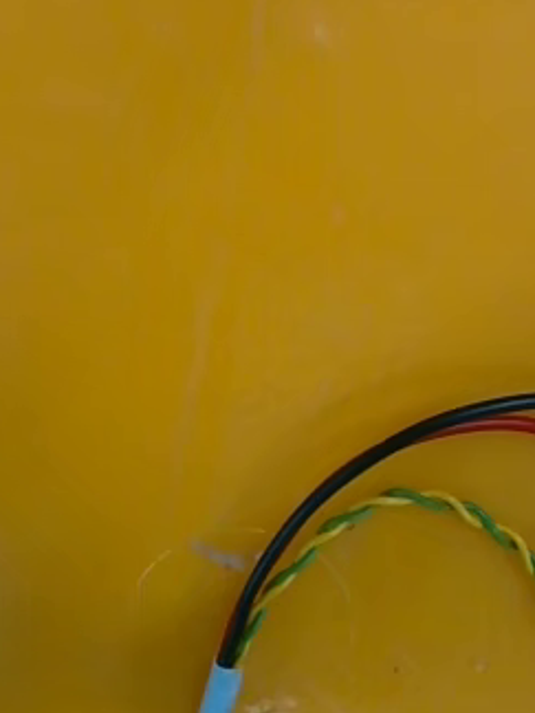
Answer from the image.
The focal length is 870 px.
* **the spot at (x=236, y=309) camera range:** 109 mm
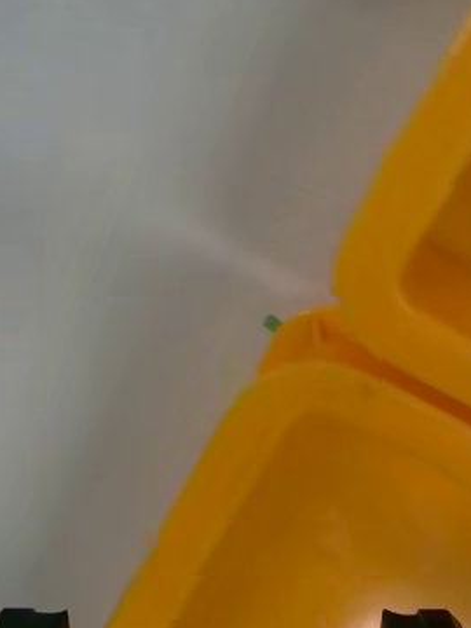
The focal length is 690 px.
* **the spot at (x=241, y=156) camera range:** 220 mm
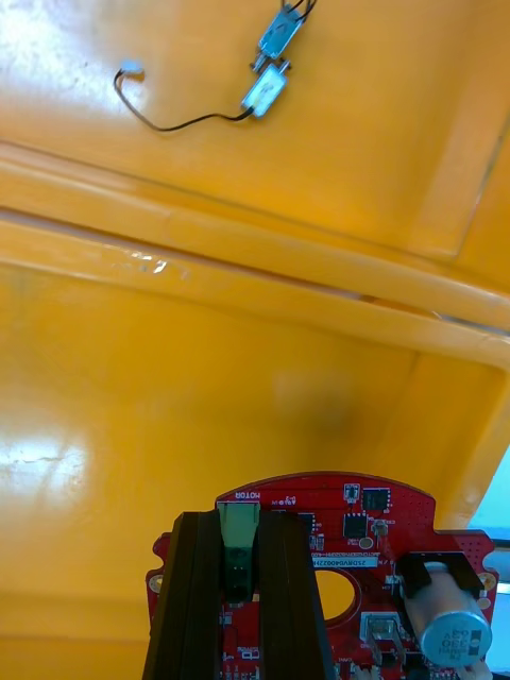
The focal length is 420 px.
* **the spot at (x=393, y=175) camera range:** 215 mm
